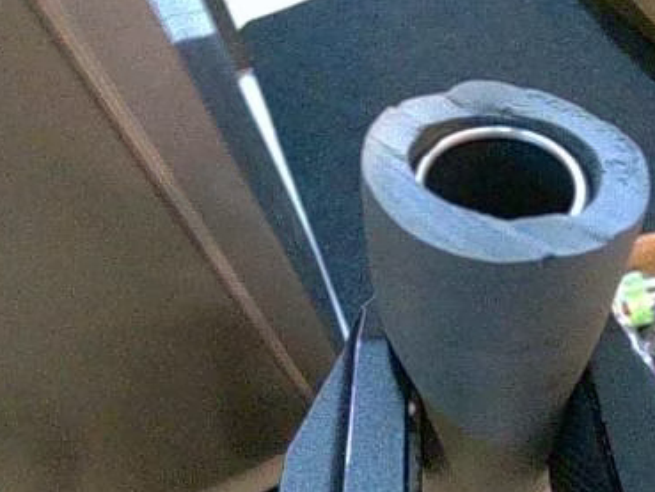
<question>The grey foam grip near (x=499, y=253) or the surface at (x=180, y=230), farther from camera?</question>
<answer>The surface at (x=180, y=230).</answer>
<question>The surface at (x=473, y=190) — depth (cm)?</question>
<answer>8 centimetres.</answer>
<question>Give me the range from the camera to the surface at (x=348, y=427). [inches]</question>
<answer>3 inches.</answer>
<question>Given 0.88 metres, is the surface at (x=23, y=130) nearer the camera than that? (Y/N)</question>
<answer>Y.</answer>
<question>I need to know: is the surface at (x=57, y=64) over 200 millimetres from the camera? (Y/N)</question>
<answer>Y.</answer>
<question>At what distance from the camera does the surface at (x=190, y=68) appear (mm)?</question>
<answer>513 millimetres.</answer>
